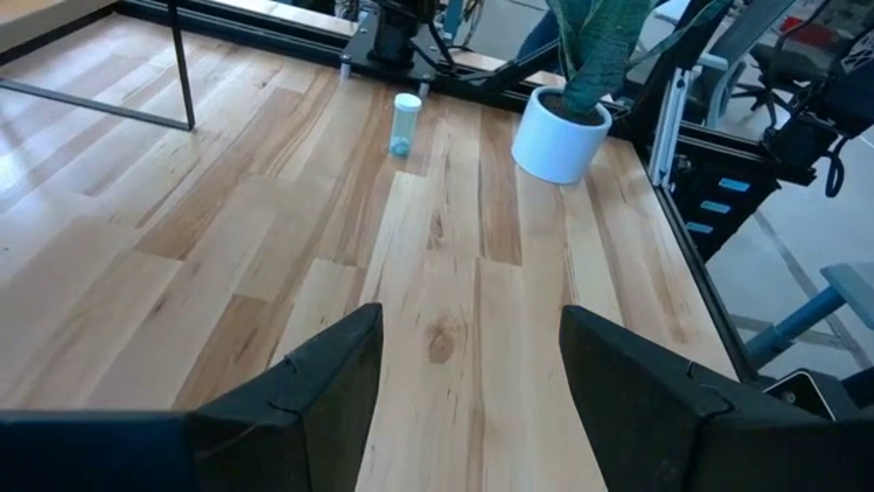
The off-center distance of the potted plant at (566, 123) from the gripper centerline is 12 cm right.
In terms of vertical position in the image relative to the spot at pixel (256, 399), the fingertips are further up.
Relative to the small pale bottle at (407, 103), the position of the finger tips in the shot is lower.
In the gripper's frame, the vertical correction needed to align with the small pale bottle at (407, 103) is 4 cm up.
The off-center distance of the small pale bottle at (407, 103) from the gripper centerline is 4 cm left.
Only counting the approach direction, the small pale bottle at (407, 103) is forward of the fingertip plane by 38 cm.
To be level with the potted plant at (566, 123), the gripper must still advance 39 cm.
